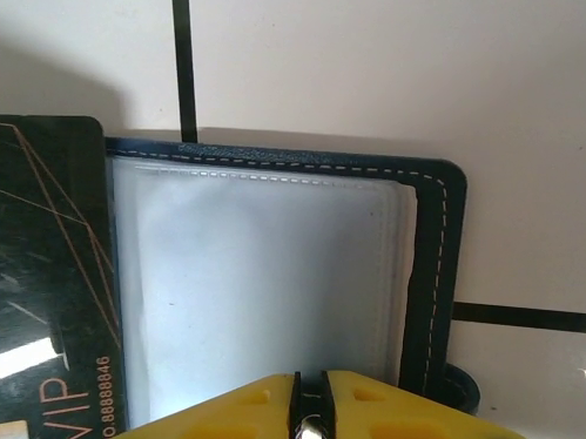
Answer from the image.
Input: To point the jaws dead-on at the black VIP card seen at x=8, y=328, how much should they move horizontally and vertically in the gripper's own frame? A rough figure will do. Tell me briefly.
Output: Roughly 3 inches left and 0 inches up.
